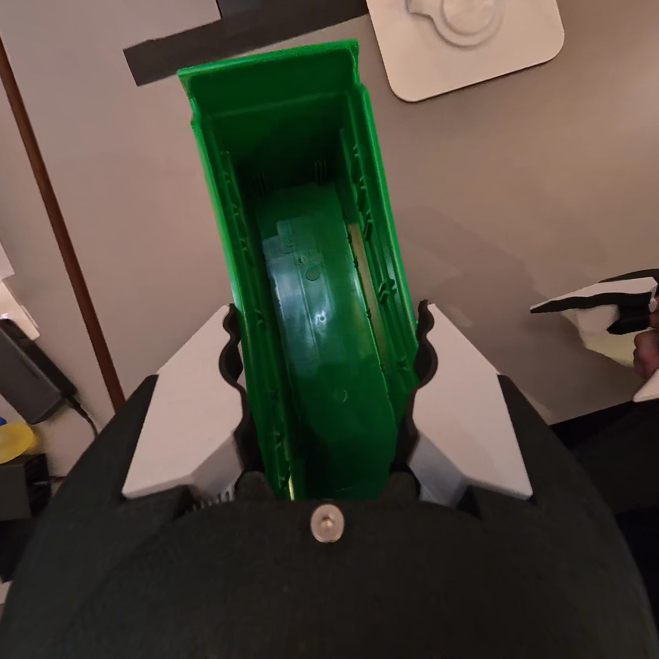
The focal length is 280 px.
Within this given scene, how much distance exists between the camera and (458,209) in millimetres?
362

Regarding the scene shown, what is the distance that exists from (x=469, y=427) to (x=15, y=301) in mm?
525

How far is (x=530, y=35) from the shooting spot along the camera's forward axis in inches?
13.82

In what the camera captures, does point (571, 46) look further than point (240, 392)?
Yes

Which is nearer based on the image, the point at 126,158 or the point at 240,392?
the point at 240,392

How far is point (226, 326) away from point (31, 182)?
17.73 inches

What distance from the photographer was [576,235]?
364 millimetres

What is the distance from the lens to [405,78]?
35.2 cm

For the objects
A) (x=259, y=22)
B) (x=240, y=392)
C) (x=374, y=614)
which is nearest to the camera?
(x=374, y=614)

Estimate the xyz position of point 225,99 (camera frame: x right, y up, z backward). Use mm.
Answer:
(-64, 141, -171)

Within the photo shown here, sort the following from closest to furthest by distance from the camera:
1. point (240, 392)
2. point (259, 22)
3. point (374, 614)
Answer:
point (374, 614), point (240, 392), point (259, 22)

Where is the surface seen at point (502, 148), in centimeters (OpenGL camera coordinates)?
(22.3, 23.3, -35.9)

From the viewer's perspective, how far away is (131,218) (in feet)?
1.17

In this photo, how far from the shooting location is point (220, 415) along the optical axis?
0.07 m

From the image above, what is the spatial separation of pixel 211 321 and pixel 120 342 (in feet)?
1.10

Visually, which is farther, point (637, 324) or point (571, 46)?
point (571, 46)

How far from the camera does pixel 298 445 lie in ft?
0.68

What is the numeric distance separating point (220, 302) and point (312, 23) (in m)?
0.37

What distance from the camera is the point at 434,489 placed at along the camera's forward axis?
0.07m

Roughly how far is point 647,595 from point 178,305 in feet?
2.10

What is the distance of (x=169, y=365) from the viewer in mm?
90

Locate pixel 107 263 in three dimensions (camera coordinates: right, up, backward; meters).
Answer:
(-0.286, 0.084, -0.359)

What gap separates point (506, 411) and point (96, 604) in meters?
0.09
